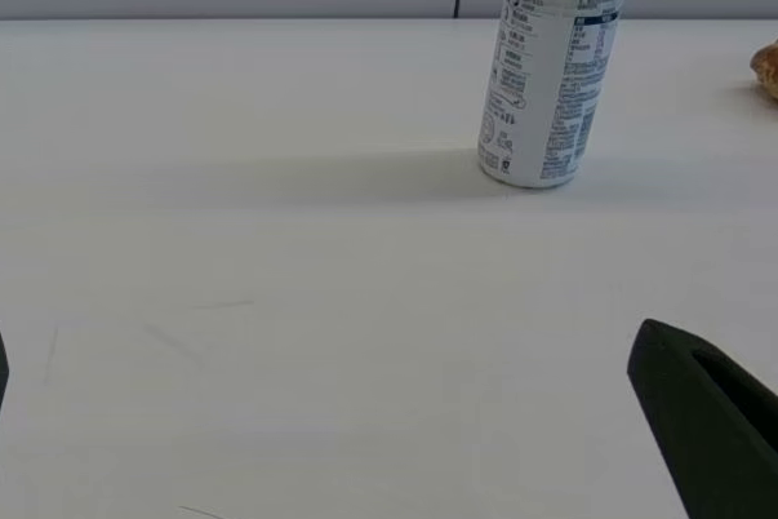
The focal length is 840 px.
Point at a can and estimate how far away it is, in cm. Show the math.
Pixel: (548, 122)
Endpoints: (498, 28), (609, 53)
Apparent span = sqrt((609 - 498)**2 + (53 - 28)**2) = 114 px
True span ~ 4.8 cm
Distance from the camera = focal length * true span / apparent span = 840 * 4.8 / 114 = 35.4 cm
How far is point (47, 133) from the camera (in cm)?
44.5
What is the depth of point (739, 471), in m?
0.09
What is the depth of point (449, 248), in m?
0.36
